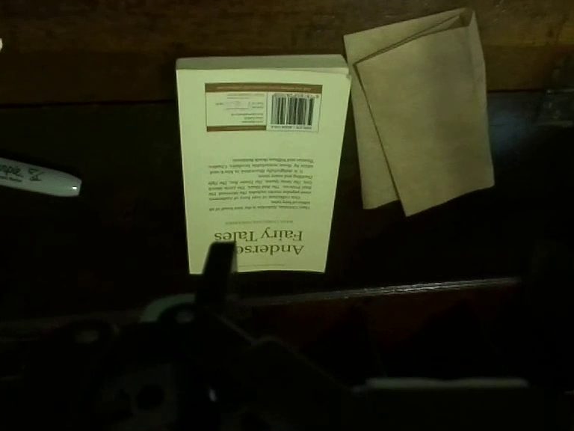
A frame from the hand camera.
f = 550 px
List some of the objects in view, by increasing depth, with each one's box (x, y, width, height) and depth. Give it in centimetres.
- white paperback book: [176, 55, 175, 219], 42.5 cm
- brown folded napkin: [345, 9, 149, 206], 44.7 cm

